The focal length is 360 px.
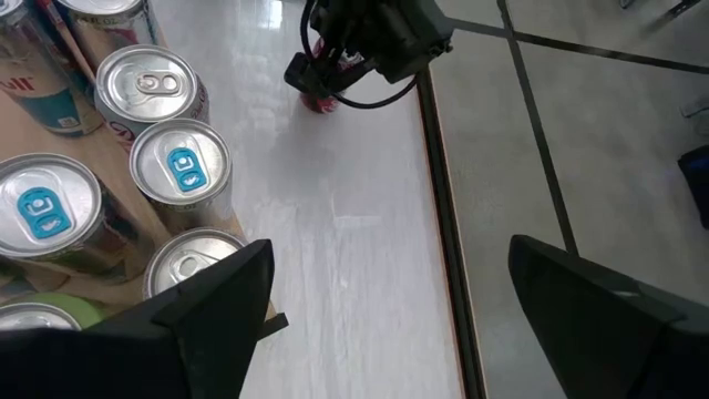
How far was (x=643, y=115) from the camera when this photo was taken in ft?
7.523

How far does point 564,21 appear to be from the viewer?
2.369 m

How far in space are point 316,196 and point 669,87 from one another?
10.230 feet

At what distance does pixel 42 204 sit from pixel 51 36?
12.2 centimetres

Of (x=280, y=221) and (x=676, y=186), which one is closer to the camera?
(x=280, y=221)

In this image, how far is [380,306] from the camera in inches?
19.41

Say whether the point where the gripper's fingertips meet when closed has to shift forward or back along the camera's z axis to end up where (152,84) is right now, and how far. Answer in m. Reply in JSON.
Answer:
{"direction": "forward", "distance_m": 0.108}

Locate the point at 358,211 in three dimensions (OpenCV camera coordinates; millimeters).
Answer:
(7, 19, 527)

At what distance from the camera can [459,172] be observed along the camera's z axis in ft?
5.531

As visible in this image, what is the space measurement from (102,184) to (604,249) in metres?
2.177

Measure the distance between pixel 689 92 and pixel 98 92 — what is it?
11.605 feet

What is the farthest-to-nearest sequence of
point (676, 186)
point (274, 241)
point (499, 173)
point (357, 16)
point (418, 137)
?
point (676, 186), point (499, 173), point (418, 137), point (274, 241), point (357, 16)

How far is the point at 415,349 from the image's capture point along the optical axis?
0.489 m

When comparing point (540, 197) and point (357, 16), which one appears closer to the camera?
point (357, 16)

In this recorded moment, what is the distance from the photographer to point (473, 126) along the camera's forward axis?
1811mm

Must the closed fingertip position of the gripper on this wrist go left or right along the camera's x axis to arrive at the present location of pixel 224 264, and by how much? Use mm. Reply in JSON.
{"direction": "left", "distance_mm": 41}

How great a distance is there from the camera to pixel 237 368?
0.267 ft

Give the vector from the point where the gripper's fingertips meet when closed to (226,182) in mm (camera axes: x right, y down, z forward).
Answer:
(-83, -27, 95)

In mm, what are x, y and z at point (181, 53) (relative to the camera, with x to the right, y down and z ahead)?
(-251, -209, 518)

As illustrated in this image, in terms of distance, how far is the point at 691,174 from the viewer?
2198 millimetres

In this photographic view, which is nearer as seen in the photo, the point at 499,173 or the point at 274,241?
the point at 274,241

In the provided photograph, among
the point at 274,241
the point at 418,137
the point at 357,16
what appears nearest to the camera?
the point at 357,16

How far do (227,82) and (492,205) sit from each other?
1.444m

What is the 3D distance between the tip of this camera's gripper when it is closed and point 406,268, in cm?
42.7

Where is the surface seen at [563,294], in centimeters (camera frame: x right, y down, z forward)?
(4.9, 2.2, 8.2)

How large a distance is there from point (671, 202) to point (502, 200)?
1.236 meters

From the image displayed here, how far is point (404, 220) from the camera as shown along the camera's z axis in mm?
547
